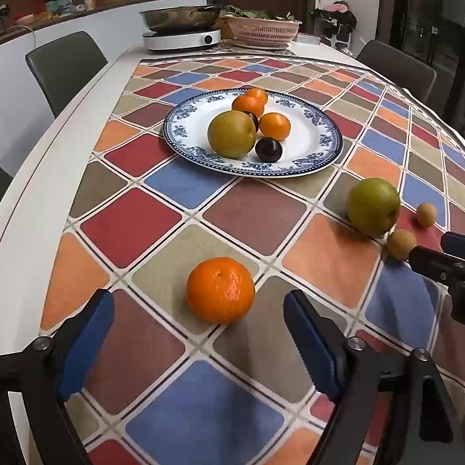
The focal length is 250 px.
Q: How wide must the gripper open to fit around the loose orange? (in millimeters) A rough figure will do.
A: ~40 millimeters
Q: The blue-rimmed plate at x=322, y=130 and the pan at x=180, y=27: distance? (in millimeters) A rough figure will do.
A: ~582 millimeters
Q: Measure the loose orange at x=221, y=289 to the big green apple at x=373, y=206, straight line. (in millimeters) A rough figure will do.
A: ~130 millimeters
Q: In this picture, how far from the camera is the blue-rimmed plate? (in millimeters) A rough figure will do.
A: ~273 millimeters
